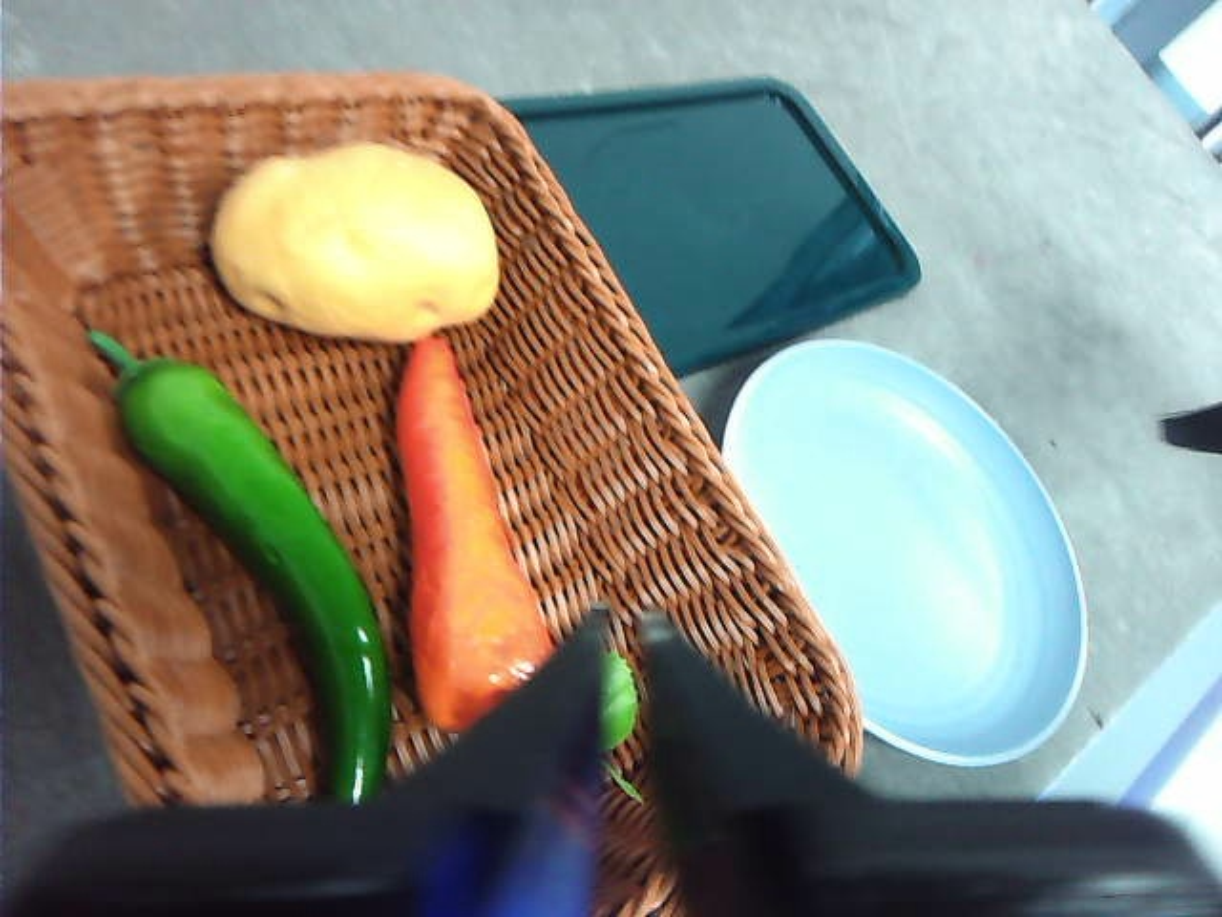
<question>I need to know which is nearer the camera, the red-orange carrot or the brown wicker basket.</question>
<answer>red-orange carrot</answer>
<question>Guess the length of the yellow-brown potato. (in centimetres)</question>
<answer>9.1</answer>
<question>I'd like to know the width of the yellow-brown potato. (in centimetres)</question>
<answer>6.5</answer>
<question>the depth at the yellow-brown potato in centimetres?</question>
<answer>27.7</answer>
<question>Give me the direct distance from the brown wicker basket at (631,461) to the green pepper at (270,526). (in centimetres)</question>
<answer>12.3</answer>
